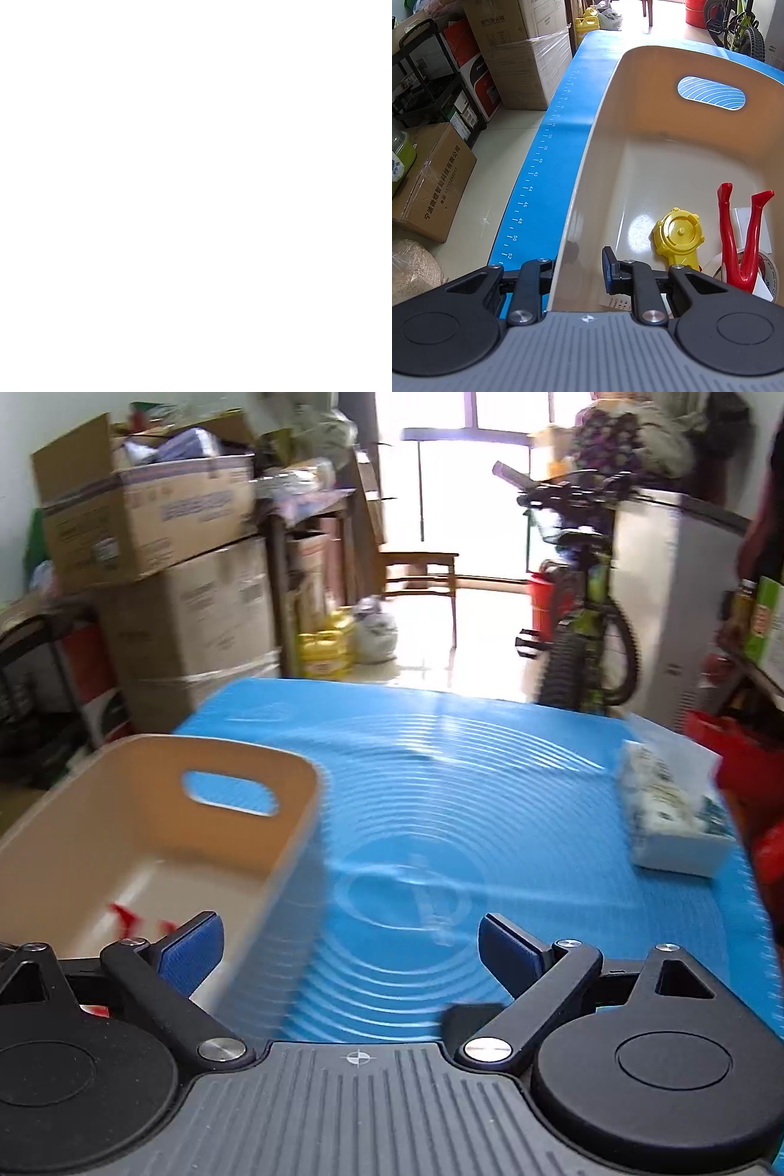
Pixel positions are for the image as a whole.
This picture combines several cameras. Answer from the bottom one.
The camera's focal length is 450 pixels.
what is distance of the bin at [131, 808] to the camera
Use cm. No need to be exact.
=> 33 cm
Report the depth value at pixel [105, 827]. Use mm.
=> 305 mm
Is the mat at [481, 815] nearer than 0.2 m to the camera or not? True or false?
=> false
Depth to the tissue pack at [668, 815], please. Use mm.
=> 327 mm
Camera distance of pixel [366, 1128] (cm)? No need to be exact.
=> 4 cm
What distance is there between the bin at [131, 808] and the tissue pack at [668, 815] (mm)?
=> 446 mm
